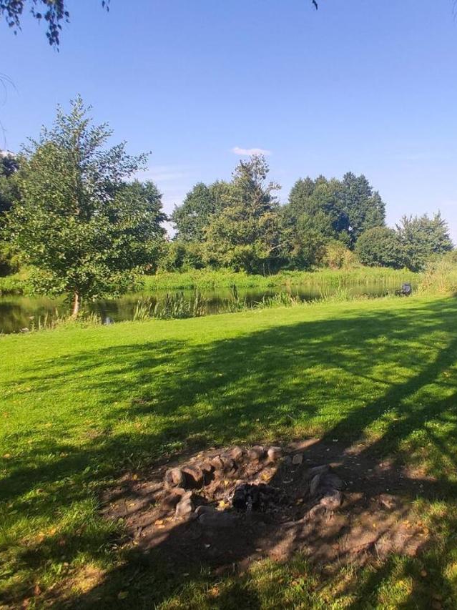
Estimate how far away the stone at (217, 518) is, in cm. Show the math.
Opposite edges: (196, 516), (238, 519)
Actual size ≈ 30.6 cm
Apparent size = √((238 − 196)² + (519 − 516)²) = 42 px
Focal length ≈ 480 px
Depth = focal length × actual size / apparent size = 480 × 30.6 / 42 = 349.7 cm
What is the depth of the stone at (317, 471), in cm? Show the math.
Opposite edges: (305, 475), (330, 465)
Actual size ≈ 23.1 cm
Apparent size = √((330 − 305)² + (475 − 465)²) = 27 px
Depth = focal length × actual size / apparent size = 480 × 23.1 / 27 = 410.7 cm
